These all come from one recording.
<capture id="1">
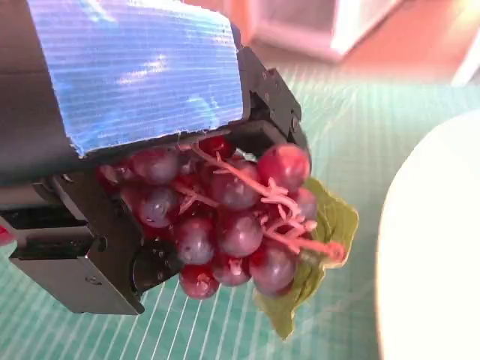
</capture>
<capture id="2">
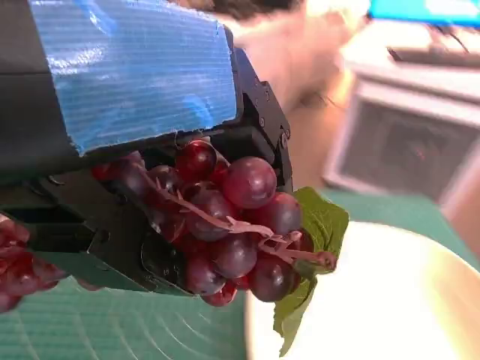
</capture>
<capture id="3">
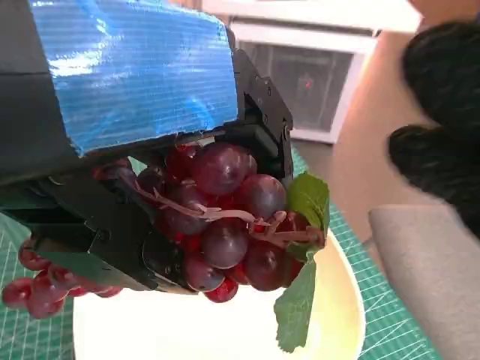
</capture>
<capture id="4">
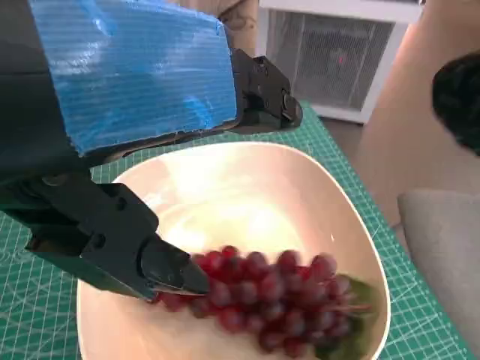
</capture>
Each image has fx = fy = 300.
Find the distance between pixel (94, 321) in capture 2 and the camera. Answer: I'd say 27.0 cm.
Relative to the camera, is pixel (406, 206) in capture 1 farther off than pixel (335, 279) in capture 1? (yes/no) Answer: no
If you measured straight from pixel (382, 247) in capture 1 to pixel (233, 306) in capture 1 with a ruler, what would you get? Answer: About 9.7 cm.
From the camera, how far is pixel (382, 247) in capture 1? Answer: About 12.7 cm.
